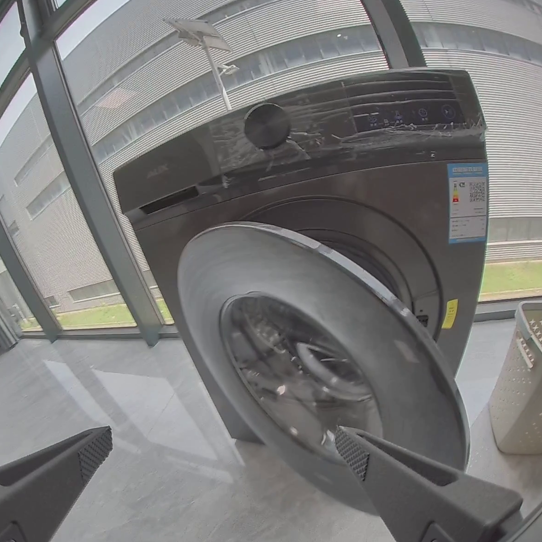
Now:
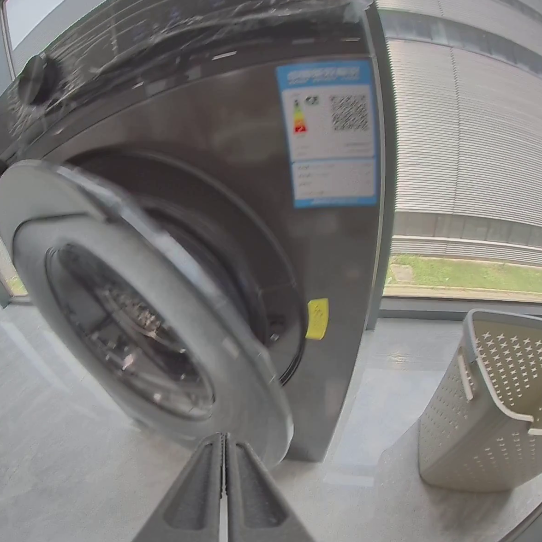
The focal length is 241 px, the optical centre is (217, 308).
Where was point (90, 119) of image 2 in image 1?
[318, 171]
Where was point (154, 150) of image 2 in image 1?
[368, 202]
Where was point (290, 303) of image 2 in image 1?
[433, 305]
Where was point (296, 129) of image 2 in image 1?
[453, 200]
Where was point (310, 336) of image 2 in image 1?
[444, 326]
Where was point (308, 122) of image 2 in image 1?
[459, 196]
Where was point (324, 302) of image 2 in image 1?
[455, 302]
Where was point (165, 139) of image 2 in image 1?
[378, 196]
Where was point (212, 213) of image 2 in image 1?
[398, 247]
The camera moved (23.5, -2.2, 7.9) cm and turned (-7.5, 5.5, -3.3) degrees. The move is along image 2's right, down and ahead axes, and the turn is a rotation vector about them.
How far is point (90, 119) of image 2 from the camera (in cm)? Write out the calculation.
Match in image 1: (318, 171)
Lens distortion: too large to triangulate
Depth by eye ≈ 17.5 cm
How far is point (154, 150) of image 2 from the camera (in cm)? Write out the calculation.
Match in image 1: (368, 202)
Lens distortion: too large to triangulate
Depth by eye ≈ 18.6 cm
